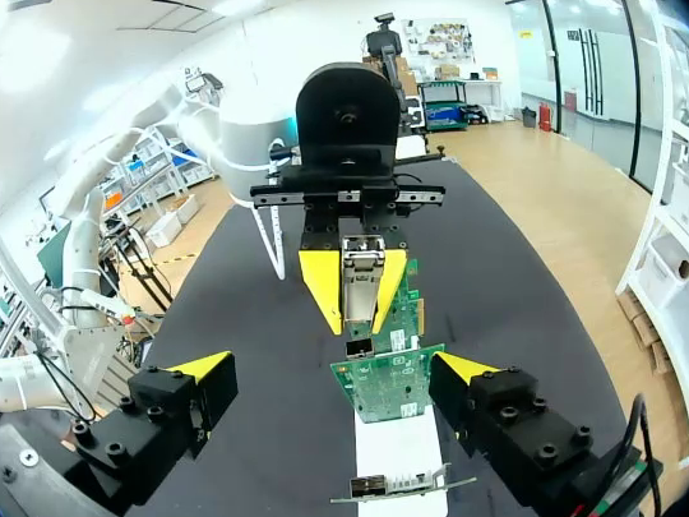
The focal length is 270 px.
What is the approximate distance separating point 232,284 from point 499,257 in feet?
1.513

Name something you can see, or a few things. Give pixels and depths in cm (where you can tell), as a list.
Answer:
- cards (393, 379): 15.7 cm
- stand (398, 462): 19.6 cm
- module (361, 272)

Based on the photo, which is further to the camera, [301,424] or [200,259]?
[200,259]

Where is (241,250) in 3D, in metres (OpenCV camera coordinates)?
(-0.221, -0.017, 0.553)

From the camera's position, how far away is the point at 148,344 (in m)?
0.966

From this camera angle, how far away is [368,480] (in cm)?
8.6

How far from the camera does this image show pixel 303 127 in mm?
157

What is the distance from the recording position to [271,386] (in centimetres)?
29.5

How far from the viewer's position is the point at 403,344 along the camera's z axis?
0.258 metres

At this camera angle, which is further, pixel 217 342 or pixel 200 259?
pixel 200 259

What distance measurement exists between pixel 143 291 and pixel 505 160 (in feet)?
12.366

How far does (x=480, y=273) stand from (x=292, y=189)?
301mm

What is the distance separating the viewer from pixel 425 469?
185 millimetres

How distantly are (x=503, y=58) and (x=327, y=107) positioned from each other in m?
4.794

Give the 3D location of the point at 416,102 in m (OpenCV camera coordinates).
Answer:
(0.879, -1.897, 2.805)

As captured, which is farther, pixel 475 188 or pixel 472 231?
pixel 475 188

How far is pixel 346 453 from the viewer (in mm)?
215

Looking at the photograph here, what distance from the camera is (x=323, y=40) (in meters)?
2.738
